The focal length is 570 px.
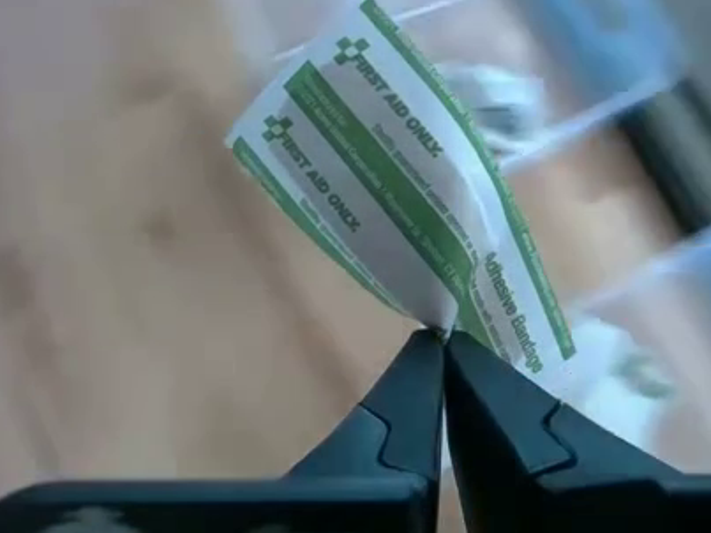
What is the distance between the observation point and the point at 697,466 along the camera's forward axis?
30.2 centimetres

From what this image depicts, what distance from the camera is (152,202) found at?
28.9 centimetres

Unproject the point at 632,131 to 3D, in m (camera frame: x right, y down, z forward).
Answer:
(0.178, -0.087, 0.353)

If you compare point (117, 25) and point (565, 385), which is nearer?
point (565, 385)

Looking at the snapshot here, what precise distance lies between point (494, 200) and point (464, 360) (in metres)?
0.03

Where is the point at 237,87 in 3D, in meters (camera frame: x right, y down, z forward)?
(-0.063, -0.097, 0.315)

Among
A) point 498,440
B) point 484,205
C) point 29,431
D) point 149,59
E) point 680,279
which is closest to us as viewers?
point 498,440

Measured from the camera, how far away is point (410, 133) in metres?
0.10

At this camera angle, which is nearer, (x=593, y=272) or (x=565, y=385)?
(x=565, y=385)

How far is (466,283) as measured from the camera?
0.354 ft

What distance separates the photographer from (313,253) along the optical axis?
297 mm

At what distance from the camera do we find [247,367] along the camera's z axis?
0.28 m

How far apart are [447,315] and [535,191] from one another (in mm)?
247

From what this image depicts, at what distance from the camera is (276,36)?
328mm

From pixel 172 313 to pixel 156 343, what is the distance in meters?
0.01

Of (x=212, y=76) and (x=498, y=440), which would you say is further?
(x=212, y=76)

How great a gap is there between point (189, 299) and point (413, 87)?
0.20 metres

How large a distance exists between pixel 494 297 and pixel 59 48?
28.7 centimetres

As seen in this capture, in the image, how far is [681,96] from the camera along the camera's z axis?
36.0 cm

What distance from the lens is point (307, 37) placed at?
0.33 meters

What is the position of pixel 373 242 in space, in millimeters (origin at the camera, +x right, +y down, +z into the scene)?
(3, -5, 108)

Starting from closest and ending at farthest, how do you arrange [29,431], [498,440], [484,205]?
[498,440]
[484,205]
[29,431]

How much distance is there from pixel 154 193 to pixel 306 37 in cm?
12.6
